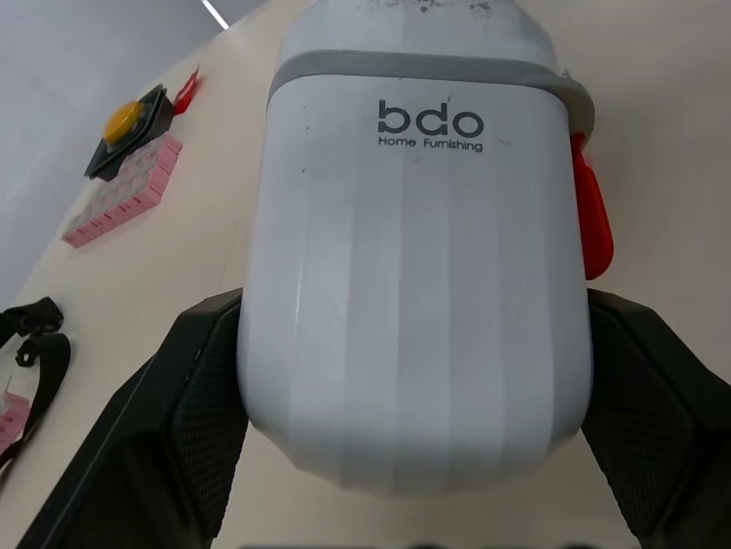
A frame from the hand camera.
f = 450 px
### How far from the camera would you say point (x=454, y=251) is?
71 mm, roughly.

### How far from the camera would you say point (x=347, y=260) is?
71 mm, roughly.

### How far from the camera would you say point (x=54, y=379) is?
349 mm, roughly.

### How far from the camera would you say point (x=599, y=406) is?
78 mm, roughly.

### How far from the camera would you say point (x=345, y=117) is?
82 mm, roughly.

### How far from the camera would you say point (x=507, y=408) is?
65 mm, roughly.

